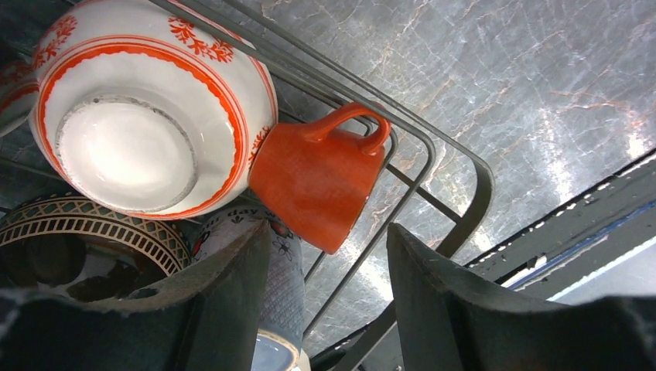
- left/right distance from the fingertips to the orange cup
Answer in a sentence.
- I need to move sideways to line up with the orange cup, and the move is 0.5 cm to the left.
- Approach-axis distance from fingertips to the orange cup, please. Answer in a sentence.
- Ignoring sideways offset, the orange cup is ahead of the fingertips along the gripper's pointing direction by 2.7 cm.
